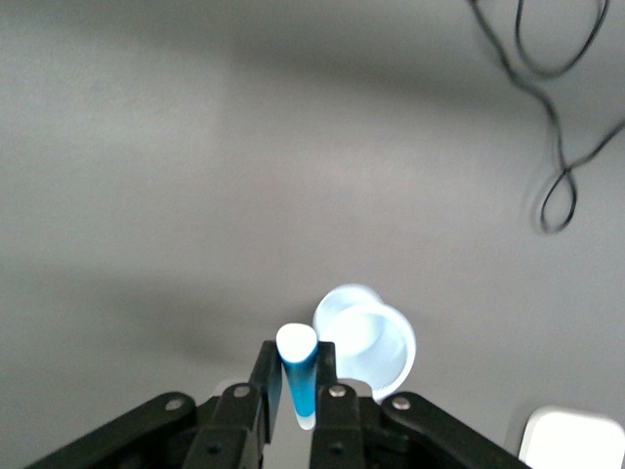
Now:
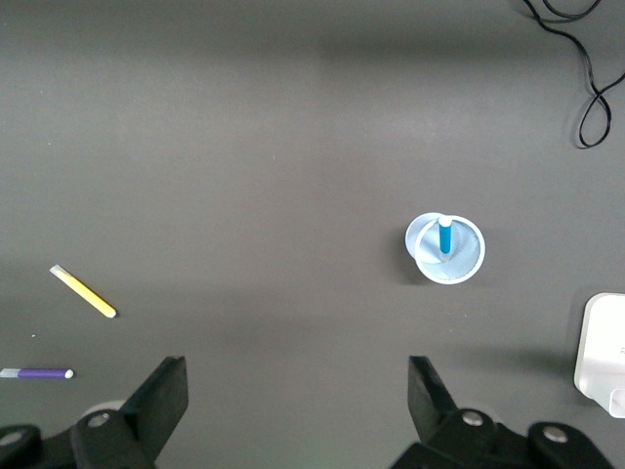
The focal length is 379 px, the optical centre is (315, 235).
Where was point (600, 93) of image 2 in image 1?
[568, 169]
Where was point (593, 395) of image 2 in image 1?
out of view
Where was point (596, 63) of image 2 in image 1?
[567, 133]
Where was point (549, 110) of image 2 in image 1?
[509, 179]
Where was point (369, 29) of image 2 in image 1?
[301, 37]
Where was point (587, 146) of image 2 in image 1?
[547, 229]
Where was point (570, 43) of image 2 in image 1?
[540, 105]
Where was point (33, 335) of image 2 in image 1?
out of view
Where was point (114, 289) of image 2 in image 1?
out of view
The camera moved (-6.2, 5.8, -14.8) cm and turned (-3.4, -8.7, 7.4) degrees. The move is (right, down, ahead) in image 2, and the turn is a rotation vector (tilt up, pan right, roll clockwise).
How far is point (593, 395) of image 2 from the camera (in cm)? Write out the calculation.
Match in image 1: out of view, so can't triangulate
Estimated depth: about 55.7 cm
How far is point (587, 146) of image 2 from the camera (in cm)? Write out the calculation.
Match in image 1: (547, 229)
Lens distortion: small
Without the rotation = (547, 229) rotated by (3.4, 8.7, -7.4) degrees = (632, 167)
Disparity in x = 632 - 587 = 45 px
Pixels from centre = 632 - 315 = 317 px
Depth = (focal length * move right - pixels from centre * move ahead) / disparity = (379 * (-6.2) - 317 * (-14.8)) / 45 = (-2349.8 - (-4691.6)) / 45 = 2341.8 / 45 = 52.0 cm
